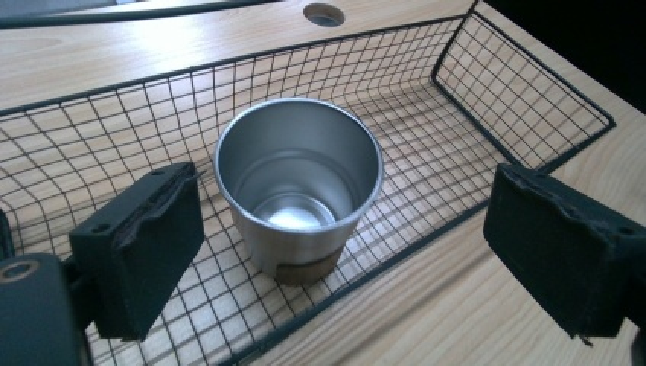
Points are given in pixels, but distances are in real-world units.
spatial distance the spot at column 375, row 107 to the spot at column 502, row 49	21.7 centimetres
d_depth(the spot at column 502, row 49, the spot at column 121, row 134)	15.1 centimetres
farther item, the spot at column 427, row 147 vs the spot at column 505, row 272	the spot at column 427, row 147
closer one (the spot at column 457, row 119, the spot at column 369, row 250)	the spot at column 369, row 250
